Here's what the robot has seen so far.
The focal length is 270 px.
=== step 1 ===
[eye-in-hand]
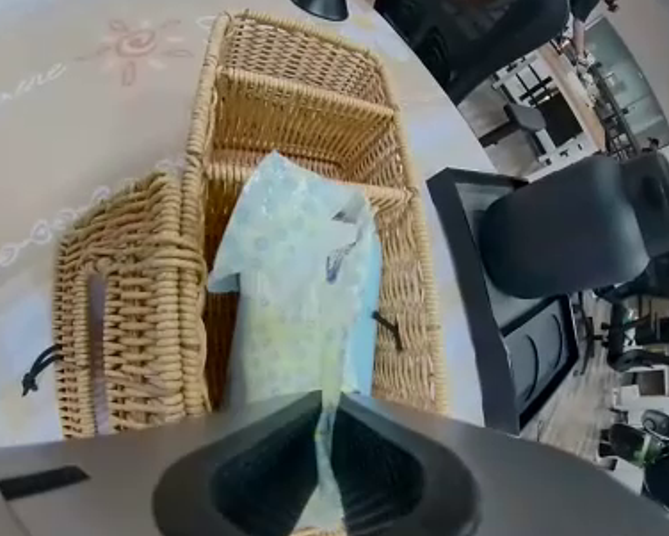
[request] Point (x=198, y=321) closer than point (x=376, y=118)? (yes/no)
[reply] yes
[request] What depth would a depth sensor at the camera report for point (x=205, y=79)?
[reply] 114 mm
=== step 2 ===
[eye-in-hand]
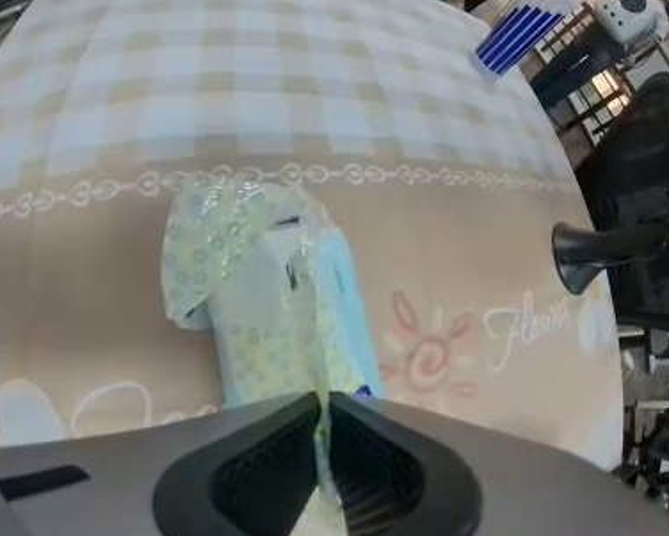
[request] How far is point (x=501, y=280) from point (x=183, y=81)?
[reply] 342 mm
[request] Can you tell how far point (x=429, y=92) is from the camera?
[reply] 274 mm
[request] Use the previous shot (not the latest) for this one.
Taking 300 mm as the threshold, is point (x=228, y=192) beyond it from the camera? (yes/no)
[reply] no
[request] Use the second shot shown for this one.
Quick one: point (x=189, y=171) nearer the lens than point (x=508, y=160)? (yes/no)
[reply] yes
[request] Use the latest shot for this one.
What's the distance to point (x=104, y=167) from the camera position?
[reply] 149 mm
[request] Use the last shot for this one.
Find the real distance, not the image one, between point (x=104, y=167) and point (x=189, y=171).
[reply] 64 mm
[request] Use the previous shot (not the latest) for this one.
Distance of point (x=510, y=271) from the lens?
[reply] 283 mm
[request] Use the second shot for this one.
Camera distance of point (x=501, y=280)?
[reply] 243 mm
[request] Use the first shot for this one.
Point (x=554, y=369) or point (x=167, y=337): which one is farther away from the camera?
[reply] point (x=554, y=369)
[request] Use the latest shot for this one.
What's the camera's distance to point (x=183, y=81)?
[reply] 181 mm
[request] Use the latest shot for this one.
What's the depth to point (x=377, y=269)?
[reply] 202 mm
